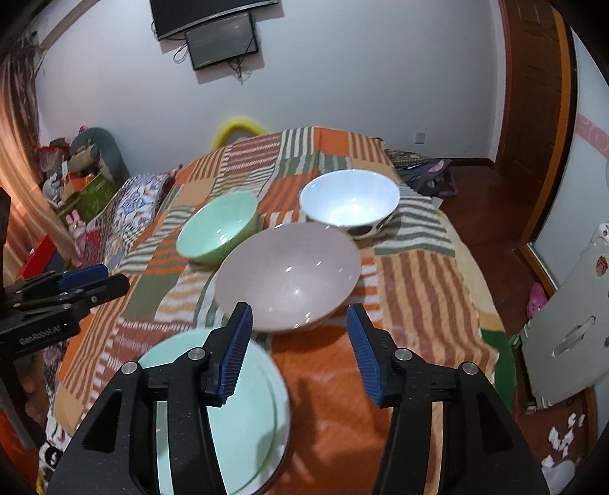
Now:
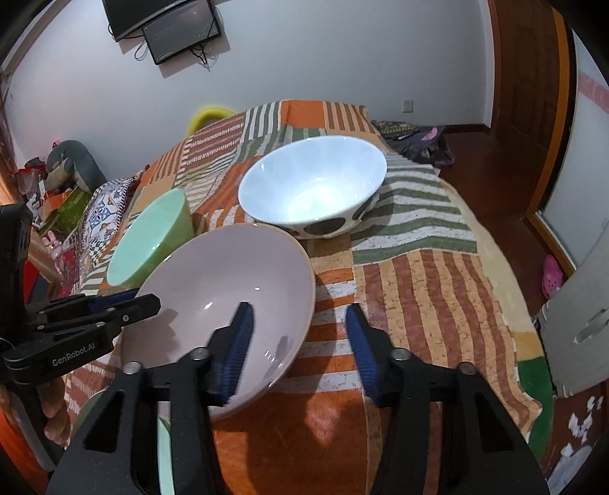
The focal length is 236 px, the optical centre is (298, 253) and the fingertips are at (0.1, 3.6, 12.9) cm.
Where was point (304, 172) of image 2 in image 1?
[341, 194]
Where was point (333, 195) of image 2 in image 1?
[362, 212]
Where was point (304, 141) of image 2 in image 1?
[343, 170]
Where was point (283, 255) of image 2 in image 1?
[338, 244]
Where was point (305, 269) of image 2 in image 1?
[353, 253]
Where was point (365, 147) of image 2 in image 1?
[385, 182]
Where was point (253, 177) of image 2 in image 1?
[307, 192]
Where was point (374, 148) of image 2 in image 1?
[391, 182]
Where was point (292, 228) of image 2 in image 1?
[340, 228]
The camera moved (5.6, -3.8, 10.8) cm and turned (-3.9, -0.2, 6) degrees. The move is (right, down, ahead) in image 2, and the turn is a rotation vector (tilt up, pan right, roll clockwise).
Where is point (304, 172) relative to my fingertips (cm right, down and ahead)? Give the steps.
Same point in image 1: (341, 194)
Lens distortion: too large to triangulate
Depth ≈ 26.9 cm
Right of the camera ≈ 0.7 cm
Down from the camera ≈ -9.6 cm
From the fingertips = (right, down, depth) - fingertips = (0.7, -9.6, 26.9) - (0.1, 3.6, 12.9) = (0.6, -13.2, 14.0) cm
Between the fingers? no
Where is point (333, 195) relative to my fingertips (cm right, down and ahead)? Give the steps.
Same point in image 1: (362, 212)
Lens distortion: too large to triangulate
Depth ≈ 25.3 cm
Right of the camera ≈ 3.9 cm
Down from the camera ≈ -6.4 cm
From the fingertips = (right, down, depth) - fingertips = (3.9, -6.4, 25.3) - (0.1, 3.6, 12.9) = (3.8, -10.0, 12.4) cm
Between the fingers? no
